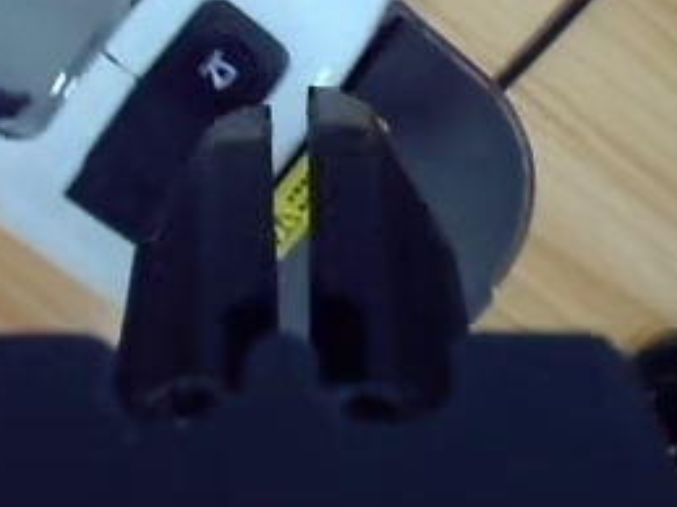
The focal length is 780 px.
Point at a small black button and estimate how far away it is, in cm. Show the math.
Position in the image: (223, 64)
Endpoints: (96, 216), (256, 24)
Span in the image = √((256 − 96)² + (216 − 24)²) = 250 px
Real span ≈ 4.8 cm
Distance = focal length × real span ÷ span in the image = 780 × 4.8 ÷ 250 = 15.0 cm
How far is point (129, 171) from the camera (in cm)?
14.8
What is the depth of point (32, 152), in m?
0.15
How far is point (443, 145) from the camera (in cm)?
20.2
